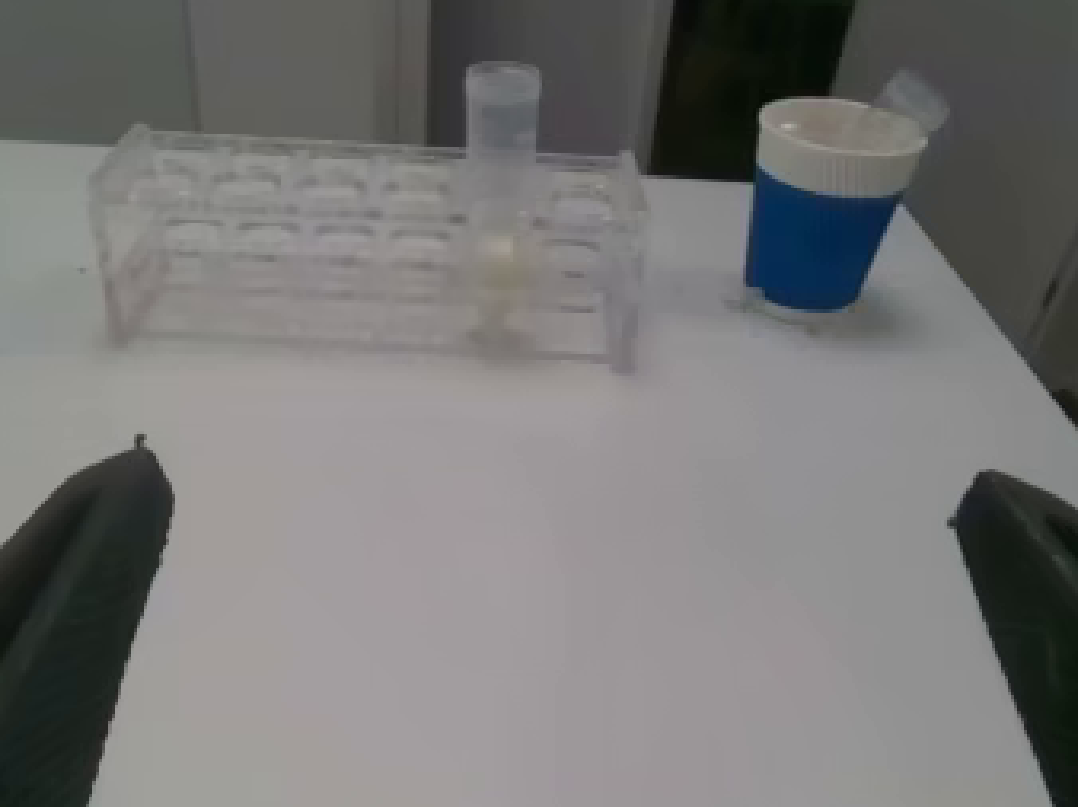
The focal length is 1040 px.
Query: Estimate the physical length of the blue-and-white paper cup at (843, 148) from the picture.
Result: 10.2 cm
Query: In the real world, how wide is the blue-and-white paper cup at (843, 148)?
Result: 6.3 cm
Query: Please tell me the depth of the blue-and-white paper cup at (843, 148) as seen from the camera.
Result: 49.7 cm
